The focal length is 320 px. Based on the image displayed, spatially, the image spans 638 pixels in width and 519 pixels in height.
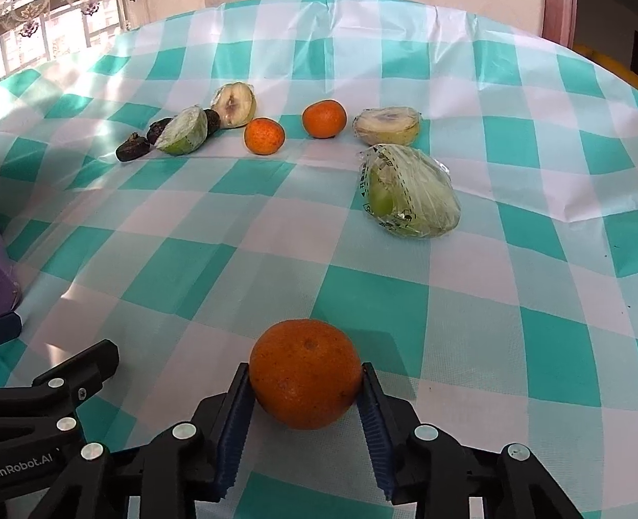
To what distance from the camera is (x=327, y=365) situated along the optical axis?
0.098 meters

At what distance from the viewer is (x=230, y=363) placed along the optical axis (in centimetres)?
13.1

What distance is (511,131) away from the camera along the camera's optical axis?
255mm

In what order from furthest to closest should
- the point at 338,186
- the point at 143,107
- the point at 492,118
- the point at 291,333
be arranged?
1. the point at 143,107
2. the point at 492,118
3. the point at 338,186
4. the point at 291,333

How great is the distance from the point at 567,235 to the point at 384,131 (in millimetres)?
181

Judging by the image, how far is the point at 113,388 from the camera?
119 millimetres

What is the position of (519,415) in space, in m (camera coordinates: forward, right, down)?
(0.108, 0.092, 0.066)

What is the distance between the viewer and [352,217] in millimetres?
206

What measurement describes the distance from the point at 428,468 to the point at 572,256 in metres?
0.216

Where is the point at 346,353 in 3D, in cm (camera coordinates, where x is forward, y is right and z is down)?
(10.4, 0.9, 3.2)

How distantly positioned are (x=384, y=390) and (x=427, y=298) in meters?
0.057

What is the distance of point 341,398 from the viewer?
9.7 centimetres

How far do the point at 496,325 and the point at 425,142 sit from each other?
207 millimetres

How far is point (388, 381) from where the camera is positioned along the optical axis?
12.5 cm

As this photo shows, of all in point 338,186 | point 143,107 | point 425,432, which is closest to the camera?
point 425,432

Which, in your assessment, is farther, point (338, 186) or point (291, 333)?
point (338, 186)

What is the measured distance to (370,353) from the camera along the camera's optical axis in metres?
0.135

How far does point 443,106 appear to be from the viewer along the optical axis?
0.958 feet

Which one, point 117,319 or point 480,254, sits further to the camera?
point 480,254

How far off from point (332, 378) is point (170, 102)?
41.9 cm

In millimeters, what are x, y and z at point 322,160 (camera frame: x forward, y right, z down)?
(267, 3, -86)

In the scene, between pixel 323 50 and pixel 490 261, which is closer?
pixel 490 261

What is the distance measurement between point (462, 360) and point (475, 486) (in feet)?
0.258
